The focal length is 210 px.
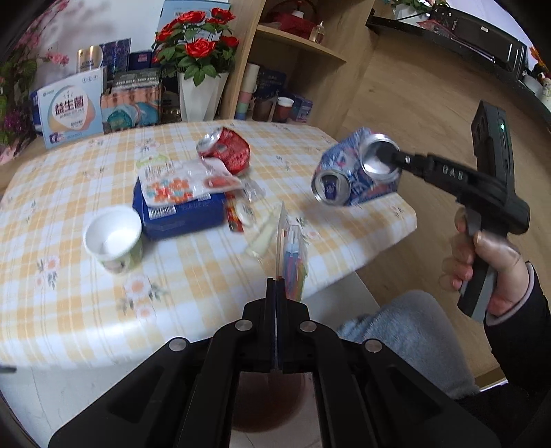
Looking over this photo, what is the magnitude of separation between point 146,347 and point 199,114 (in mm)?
675

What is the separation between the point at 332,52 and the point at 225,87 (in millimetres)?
429

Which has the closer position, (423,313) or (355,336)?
(423,313)

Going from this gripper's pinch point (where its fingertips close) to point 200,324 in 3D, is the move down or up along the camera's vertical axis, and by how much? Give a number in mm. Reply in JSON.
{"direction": "down", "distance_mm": 83}

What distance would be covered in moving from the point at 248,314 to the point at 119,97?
0.682m

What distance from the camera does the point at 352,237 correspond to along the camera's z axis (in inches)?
16.01

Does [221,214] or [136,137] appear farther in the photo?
[136,137]

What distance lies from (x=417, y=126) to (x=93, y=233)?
949 mm

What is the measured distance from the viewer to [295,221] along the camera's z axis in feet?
1.280

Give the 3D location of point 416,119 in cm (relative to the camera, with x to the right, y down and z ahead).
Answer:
(53.4, -41.0, 58.1)

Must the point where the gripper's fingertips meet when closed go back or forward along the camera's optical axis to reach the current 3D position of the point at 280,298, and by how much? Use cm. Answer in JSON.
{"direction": "back", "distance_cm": 3.2}

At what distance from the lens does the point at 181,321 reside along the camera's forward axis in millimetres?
224

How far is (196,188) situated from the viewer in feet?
1.001

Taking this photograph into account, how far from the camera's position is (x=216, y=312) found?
0.246m

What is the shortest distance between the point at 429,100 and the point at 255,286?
0.839 m

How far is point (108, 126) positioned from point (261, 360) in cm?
73.0

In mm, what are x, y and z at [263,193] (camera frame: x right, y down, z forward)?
(-20, -72, 422)

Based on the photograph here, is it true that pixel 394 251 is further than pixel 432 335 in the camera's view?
Yes

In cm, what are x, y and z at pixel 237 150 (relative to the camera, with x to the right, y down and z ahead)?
(-7.0, -15.0, 38.5)

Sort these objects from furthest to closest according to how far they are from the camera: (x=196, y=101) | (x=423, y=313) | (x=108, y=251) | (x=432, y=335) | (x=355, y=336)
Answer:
(x=196, y=101) > (x=355, y=336) > (x=423, y=313) > (x=432, y=335) > (x=108, y=251)

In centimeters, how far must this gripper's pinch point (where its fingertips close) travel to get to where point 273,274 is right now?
17.4

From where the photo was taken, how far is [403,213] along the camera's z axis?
1.806ft

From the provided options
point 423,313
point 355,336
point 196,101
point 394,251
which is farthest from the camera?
point 394,251

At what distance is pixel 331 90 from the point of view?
2.447 ft

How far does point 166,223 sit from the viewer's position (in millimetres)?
256

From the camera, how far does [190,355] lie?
62mm

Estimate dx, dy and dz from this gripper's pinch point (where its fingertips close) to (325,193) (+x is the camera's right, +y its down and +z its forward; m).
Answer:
(0.068, -0.082, 0.143)
